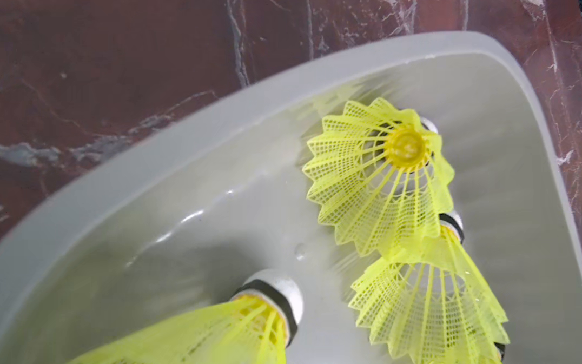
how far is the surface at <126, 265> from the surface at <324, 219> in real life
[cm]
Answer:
9.0 centimeters
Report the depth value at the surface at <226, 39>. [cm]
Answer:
16.4 centimeters
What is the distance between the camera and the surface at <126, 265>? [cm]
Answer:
11.9 centimeters
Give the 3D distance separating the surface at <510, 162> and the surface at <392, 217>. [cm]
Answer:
8.4 centimeters
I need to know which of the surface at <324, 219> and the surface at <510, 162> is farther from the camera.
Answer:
the surface at <510, 162>
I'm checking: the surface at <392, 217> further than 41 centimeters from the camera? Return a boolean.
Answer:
false
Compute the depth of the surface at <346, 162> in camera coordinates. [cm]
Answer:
17.9 centimeters
